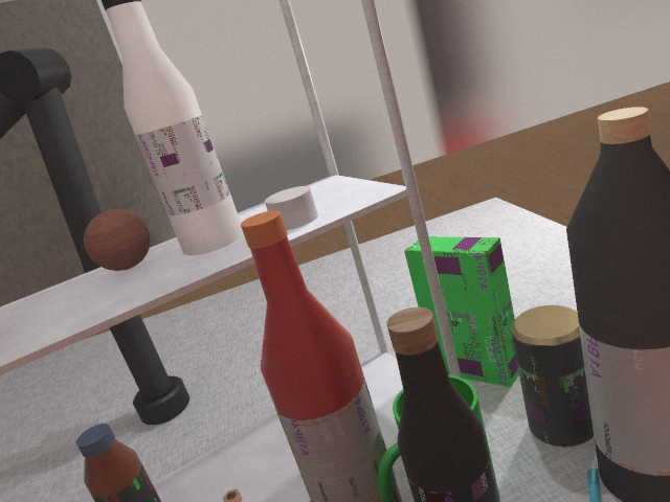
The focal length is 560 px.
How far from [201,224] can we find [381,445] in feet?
0.809

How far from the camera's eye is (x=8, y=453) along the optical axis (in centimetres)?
79.4

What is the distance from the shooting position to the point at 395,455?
1.438 ft

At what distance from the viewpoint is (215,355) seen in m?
0.893

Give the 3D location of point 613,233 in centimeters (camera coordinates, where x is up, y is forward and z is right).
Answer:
(1.1, 35.7, 18.3)

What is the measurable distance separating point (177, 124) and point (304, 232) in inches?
5.49

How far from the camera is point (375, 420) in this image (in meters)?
0.456

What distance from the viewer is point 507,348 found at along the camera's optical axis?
60.6cm

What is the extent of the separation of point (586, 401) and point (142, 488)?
1.381 feet

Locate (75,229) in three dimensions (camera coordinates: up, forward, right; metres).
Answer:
(0.025, 0.666, -0.304)

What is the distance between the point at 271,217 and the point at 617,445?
32.0cm

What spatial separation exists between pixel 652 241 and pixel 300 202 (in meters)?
0.282

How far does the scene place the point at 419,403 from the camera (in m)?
0.357

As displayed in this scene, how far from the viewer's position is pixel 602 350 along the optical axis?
1.309 ft

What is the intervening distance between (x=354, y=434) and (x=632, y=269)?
235mm

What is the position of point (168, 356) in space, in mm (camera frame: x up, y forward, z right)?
(-175, 937, -277)

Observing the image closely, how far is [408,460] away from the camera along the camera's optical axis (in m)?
0.370

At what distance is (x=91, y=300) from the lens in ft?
1.556
